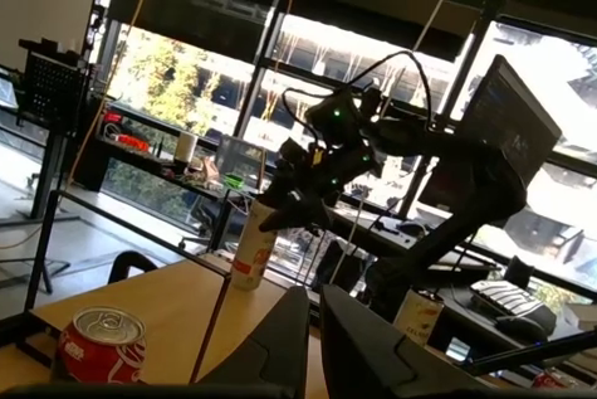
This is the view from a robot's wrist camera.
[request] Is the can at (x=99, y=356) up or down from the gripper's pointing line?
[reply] Down.
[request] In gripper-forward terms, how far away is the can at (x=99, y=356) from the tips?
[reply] About 14.6 centimetres.
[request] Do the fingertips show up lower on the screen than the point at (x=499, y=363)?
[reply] No.
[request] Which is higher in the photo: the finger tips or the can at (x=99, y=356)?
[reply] The finger tips.
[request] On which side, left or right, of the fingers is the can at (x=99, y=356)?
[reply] Left.
